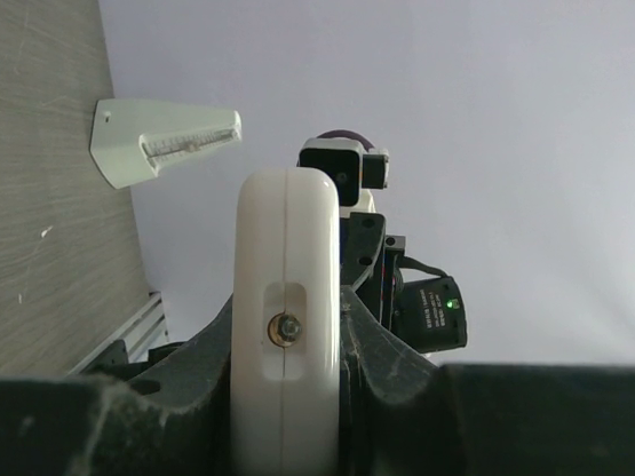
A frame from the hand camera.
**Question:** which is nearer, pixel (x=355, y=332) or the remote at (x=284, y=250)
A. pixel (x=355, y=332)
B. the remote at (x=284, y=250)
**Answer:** B

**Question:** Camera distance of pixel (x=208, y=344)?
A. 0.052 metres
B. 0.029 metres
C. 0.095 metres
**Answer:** C

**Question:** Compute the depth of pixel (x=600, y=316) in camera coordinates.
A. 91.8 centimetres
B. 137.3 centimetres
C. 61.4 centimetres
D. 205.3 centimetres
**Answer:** A

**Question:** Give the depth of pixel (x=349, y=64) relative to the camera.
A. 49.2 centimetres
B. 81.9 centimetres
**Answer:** B

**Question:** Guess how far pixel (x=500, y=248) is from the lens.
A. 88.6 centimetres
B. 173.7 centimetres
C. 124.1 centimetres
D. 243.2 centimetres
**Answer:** A

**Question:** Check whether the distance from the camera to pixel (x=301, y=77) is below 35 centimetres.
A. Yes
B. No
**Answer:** B

